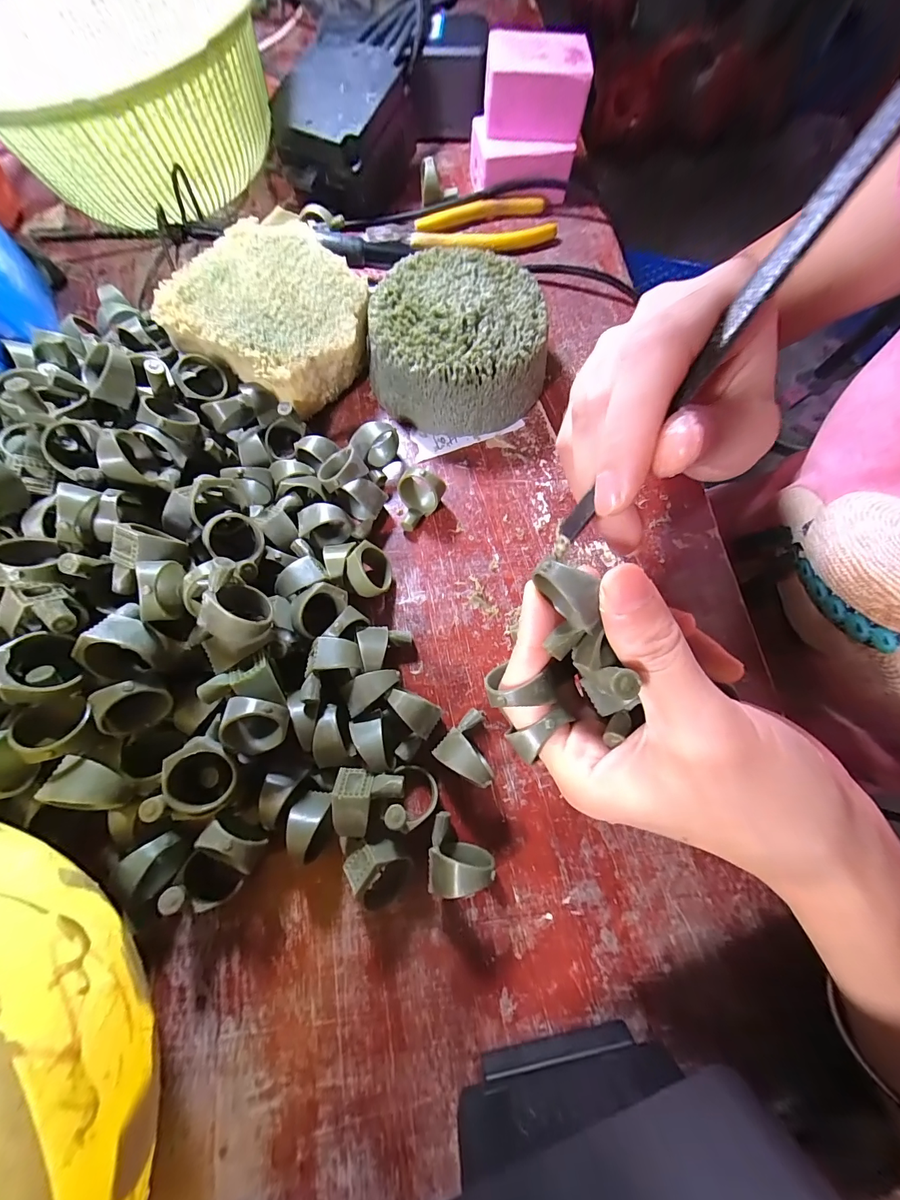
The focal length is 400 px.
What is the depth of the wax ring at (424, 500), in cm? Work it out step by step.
Endpoints: (410, 468), (410, 532)
Real size ≈ 3.5 cm
Apparent size = 532 − 468 = 64 px
Depth = focal length × real size ÷ apparent size = 400 × 3.5 ÷ 64 = 21.9 cm
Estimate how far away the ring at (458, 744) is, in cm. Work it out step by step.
Endpoints: (439, 741), (491, 784)
Real size ≈ 3.0 cm
Apparent size = √((491 − 439)² + (784 − 741)²) = 67 px
Depth = focal length × real size ÷ apparent size = 400 × 3.0 ÷ 67 = 17.9 cm
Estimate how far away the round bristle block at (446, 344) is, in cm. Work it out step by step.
Endpoints: (455, 248), (455, 438)
Real size ≈ 11.4 cm
Apparent size = 438 − 248 = 190 px
Depth = focal length × real size ÷ apparent size = 400 × 11.4 ÷ 190 = 24.0 cm
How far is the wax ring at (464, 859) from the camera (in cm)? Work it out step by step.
Endpoints: (445, 811), (445, 900)
Real size ≈ 3.7 cm
Apparent size = 900 − 811 = 89 px
Depth = focal length × real size ÷ apparent size = 400 × 3.7 ÷ 89 = 16.6 cm
